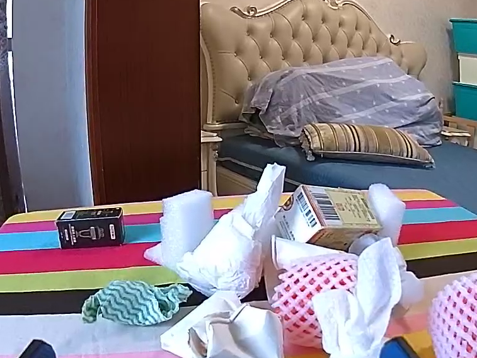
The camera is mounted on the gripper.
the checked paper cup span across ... no checked paper cup in this image
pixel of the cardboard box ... (x=330, y=213)
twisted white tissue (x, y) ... (x=358, y=343)
